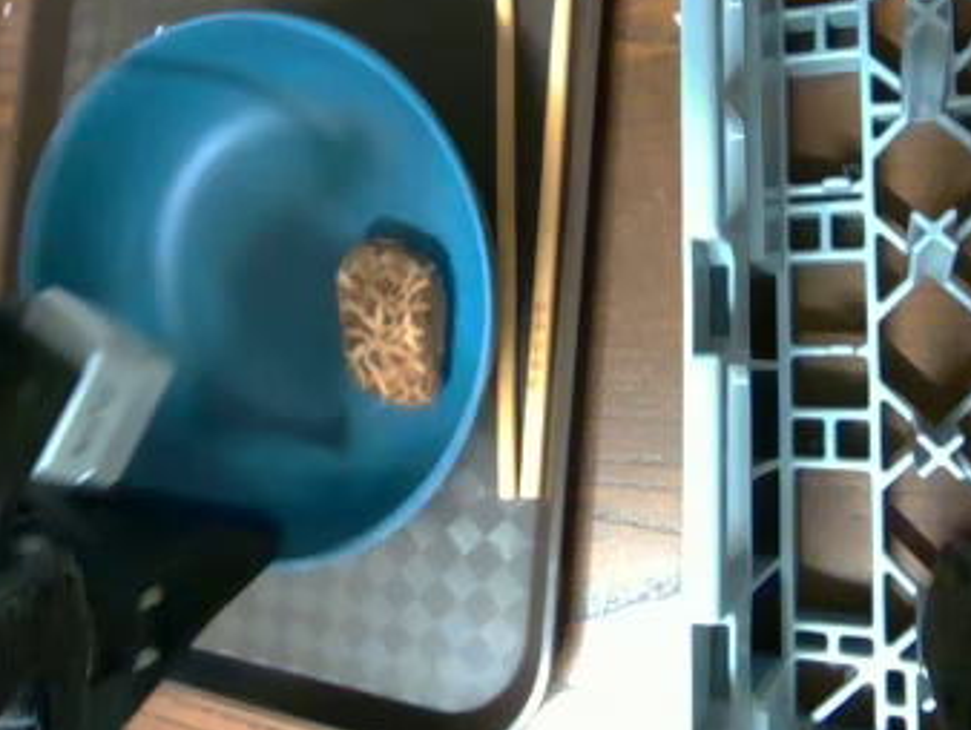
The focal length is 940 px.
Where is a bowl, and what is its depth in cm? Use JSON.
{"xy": [251, 150], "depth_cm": 38.7}
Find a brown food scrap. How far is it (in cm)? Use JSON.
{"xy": [392, 294], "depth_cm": 34.1}
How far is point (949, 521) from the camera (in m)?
0.29
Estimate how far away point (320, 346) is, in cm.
37.9
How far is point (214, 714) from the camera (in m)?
0.40
